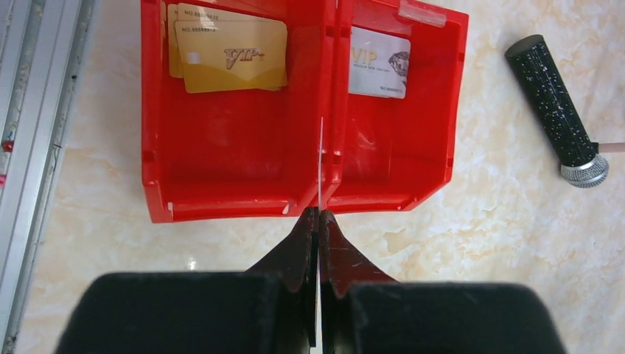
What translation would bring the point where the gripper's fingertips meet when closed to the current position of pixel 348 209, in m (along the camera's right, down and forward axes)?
(0.027, 0.010, 0.138)

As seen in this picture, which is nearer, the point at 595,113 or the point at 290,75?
the point at 290,75

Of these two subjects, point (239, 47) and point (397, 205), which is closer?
point (239, 47)

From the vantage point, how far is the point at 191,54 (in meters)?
0.246

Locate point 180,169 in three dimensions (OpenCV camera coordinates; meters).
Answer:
(-0.115, -0.006, 0.266)

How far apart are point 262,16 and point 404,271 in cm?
31.0

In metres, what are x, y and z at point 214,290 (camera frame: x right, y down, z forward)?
(-0.011, 0.012, 0.032)

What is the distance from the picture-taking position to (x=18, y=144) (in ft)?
0.756

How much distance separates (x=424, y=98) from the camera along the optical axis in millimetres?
295

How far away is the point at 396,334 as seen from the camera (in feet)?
0.097

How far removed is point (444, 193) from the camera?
384 millimetres

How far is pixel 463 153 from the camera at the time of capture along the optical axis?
38.6 cm

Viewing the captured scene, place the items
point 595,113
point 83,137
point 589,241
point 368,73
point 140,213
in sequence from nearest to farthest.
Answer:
point 83,137 → point 140,213 → point 368,73 → point 595,113 → point 589,241

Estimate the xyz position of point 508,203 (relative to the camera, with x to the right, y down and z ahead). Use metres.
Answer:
(0.258, 0.035, 0.429)

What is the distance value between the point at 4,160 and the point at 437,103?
1.122 ft

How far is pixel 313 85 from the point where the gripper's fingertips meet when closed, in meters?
0.119

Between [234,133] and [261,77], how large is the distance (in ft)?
0.173

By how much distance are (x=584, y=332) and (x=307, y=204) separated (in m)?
0.618

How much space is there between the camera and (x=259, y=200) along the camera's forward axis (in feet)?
0.831

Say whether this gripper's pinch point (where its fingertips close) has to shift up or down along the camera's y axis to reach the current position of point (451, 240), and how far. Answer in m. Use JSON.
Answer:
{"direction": "down", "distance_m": 0.061}

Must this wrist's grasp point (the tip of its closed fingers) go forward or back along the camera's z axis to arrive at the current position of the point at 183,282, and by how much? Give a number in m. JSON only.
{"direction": "back", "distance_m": 0.116}

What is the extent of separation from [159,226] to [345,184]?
172mm

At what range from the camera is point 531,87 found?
1.254 ft

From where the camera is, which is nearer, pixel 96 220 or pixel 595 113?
pixel 96 220

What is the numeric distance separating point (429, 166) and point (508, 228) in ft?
0.755

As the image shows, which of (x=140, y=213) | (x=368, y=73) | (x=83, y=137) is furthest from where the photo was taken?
(x=368, y=73)

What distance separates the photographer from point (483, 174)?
0.403 meters
